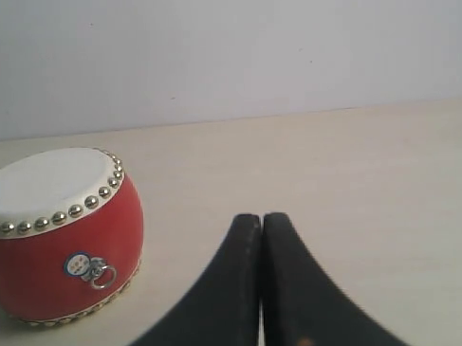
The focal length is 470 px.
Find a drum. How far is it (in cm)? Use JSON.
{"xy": [51, 236], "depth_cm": 33.8}
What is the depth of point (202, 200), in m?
0.517
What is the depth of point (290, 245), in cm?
9.7
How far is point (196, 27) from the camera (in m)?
0.649
